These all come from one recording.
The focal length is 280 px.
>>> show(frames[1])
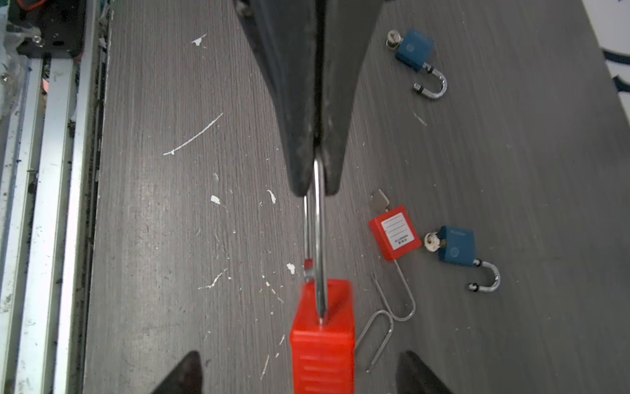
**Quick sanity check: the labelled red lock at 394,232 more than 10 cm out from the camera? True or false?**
True

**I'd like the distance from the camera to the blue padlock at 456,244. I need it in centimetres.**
31.8 cm

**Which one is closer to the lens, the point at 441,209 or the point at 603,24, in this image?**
The point at 441,209

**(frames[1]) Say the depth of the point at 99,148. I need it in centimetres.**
29.0 cm

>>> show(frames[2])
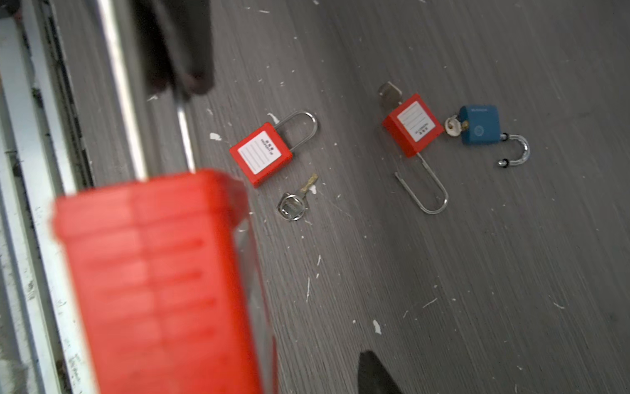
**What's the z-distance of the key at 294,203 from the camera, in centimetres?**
27.0 cm

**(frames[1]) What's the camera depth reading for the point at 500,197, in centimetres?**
36.3 cm

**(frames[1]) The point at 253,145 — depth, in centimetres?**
32.0 cm

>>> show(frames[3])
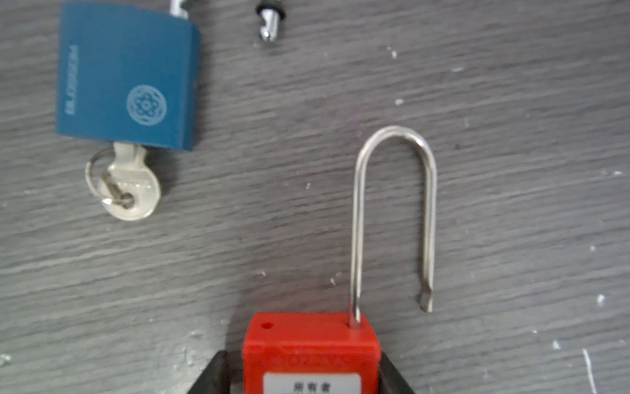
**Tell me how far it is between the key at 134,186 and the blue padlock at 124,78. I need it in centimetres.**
2.9 cm

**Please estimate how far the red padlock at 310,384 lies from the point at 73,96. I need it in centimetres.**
10.0 cm

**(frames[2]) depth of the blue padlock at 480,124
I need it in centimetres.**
29.8 cm

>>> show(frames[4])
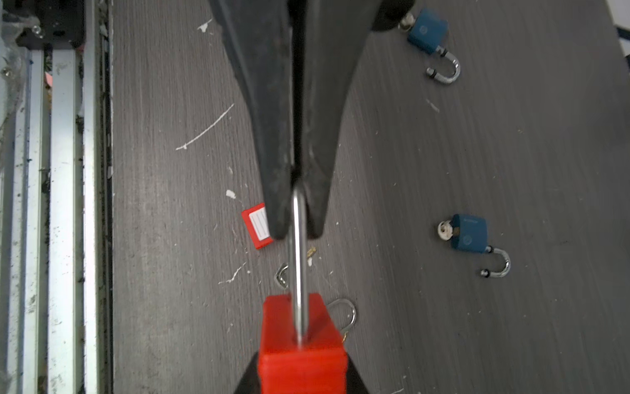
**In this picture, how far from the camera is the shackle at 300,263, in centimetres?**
7.0 cm

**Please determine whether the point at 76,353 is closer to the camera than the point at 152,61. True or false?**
True

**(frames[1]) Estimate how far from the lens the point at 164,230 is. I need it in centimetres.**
27.8 cm

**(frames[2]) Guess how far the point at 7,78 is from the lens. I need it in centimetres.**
25.1 cm

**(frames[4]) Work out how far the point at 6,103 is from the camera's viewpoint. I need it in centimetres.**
26.5 cm

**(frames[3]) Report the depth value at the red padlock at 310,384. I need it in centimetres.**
7.7 cm

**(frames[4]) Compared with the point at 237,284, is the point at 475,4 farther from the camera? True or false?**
True

